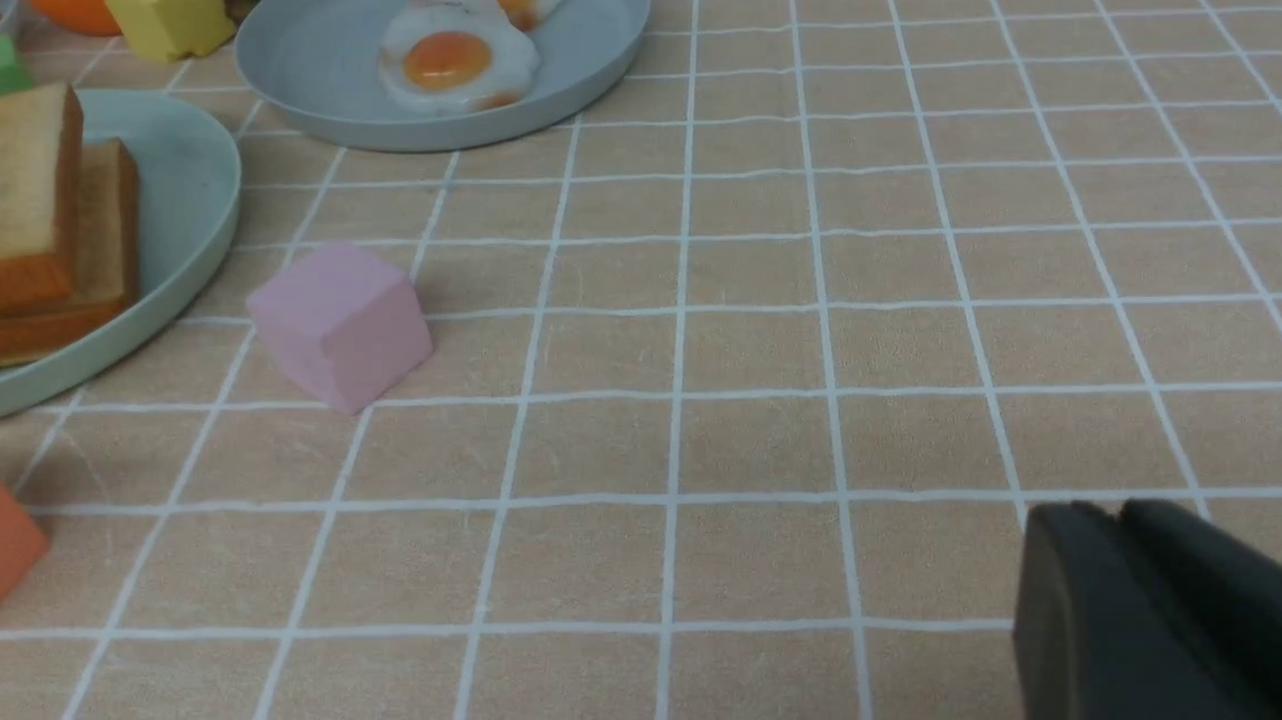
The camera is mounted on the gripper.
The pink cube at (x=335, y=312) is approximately 5.2 cm in width.
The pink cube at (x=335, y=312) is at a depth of 29.8 cm.
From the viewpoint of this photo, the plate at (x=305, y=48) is 47.9 cm away.
